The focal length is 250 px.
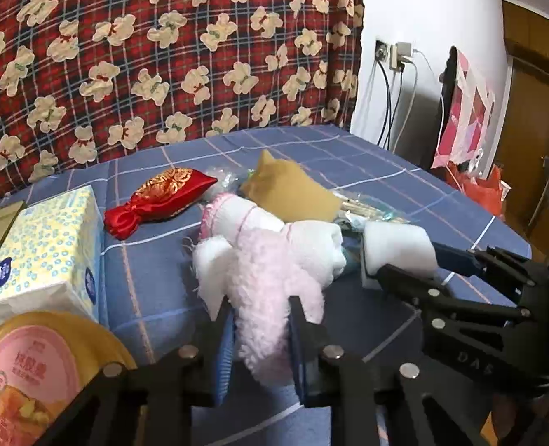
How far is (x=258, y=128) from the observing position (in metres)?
0.54

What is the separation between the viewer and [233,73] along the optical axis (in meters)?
0.45

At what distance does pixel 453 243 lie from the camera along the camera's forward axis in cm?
25.4

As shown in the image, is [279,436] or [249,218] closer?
[279,436]

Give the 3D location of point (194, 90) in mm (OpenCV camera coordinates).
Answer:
(-152, -263, 427)

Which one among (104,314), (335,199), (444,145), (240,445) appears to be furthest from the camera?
(444,145)

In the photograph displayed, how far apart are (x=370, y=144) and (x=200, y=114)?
14.83 inches

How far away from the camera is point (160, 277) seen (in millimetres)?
178

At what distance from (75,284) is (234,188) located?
0.650 ft

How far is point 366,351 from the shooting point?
5.58 inches

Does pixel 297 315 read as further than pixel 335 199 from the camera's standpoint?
No

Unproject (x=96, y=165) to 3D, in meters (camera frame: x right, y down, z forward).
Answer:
(-0.317, -0.111, 0.363)

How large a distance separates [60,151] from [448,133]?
1.08 m

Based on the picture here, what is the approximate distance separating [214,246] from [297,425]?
0.11m

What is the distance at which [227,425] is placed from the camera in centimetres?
9.7

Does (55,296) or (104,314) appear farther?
(104,314)

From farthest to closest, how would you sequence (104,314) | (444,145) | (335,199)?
(444,145) > (335,199) > (104,314)

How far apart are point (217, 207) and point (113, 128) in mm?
372

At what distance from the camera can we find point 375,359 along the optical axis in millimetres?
137

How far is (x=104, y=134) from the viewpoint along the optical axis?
1.199 feet

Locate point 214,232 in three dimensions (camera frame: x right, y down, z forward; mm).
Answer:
(-38, 6, 156)

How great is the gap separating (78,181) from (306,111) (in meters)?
0.54

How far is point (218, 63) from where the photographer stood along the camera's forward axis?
0.42 metres
